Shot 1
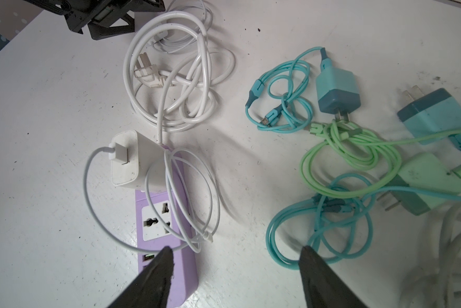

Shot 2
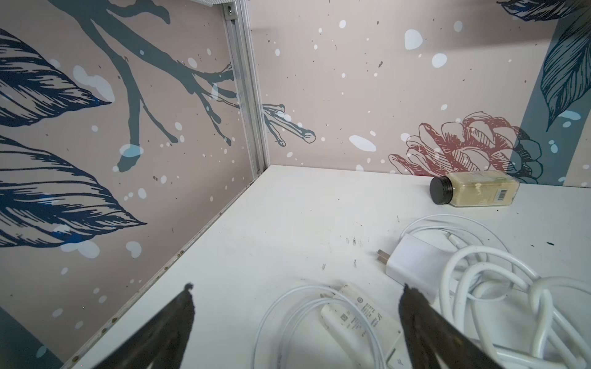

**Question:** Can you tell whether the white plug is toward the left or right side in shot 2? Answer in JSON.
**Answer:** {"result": "right"}

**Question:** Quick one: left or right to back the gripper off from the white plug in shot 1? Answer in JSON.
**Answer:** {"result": "right"}

